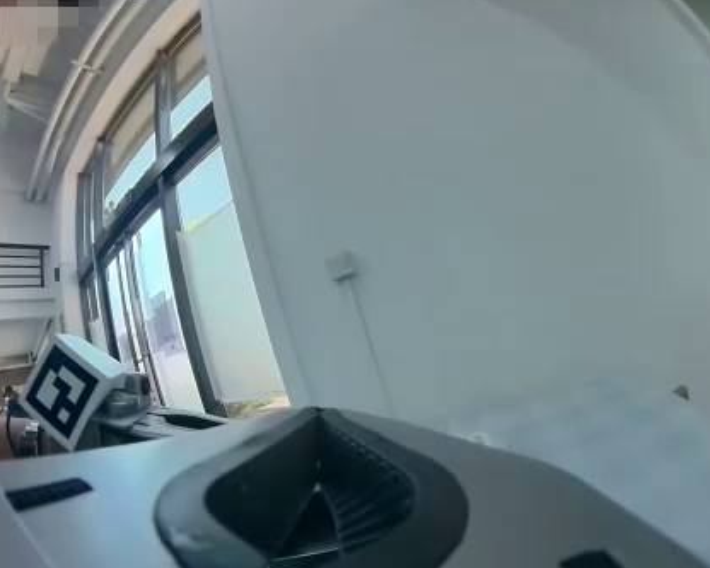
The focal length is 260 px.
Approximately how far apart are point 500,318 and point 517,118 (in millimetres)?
619

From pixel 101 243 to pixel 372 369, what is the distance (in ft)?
10.235

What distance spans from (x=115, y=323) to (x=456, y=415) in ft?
10.092

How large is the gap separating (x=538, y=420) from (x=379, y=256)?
60.8 centimetres

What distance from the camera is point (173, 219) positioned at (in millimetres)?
1624

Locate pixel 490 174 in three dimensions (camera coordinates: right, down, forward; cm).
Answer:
(41.2, -32.6, 71.1)

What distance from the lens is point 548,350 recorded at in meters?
0.653

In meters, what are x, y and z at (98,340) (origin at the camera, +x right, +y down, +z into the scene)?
(-3.069, 0.680, 2.190)

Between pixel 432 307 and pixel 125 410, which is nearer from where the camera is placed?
pixel 125 410

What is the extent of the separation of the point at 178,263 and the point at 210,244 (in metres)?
0.358

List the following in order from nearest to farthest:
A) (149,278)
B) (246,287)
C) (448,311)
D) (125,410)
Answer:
(125,410) → (448,311) → (246,287) → (149,278)

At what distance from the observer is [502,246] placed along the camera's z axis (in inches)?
27.75

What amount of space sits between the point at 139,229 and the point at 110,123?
2353mm

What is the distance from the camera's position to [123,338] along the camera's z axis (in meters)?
1.929

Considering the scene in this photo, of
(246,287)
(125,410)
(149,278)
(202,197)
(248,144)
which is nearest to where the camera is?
(125,410)

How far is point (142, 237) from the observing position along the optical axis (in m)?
1.823

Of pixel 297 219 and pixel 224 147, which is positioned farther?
pixel 224 147

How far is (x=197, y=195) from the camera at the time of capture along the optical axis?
63.18 inches

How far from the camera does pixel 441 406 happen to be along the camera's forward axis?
0.753m

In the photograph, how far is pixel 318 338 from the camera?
0.895 metres

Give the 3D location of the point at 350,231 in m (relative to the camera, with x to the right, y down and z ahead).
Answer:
(-0.013, -0.179, 0.861)

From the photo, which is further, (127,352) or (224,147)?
(127,352)

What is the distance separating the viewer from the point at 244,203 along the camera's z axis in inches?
39.04
